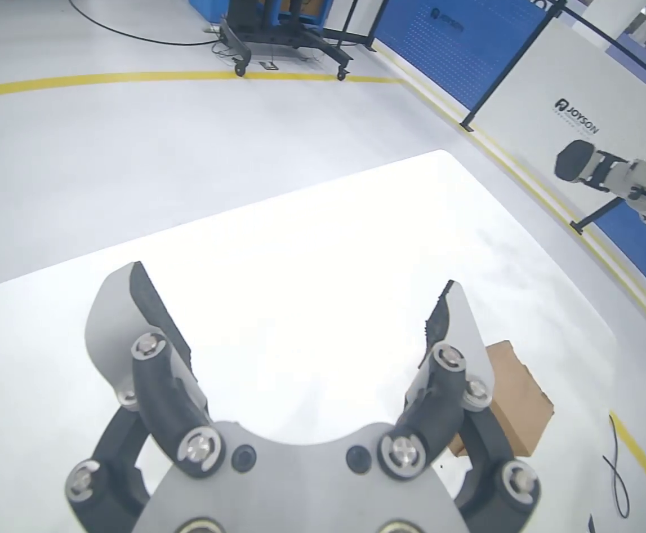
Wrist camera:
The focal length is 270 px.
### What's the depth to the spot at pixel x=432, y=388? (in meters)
~0.079 m

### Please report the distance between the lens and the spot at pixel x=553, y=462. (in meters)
~0.337 m

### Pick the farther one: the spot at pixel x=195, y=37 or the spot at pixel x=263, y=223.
The spot at pixel x=195, y=37

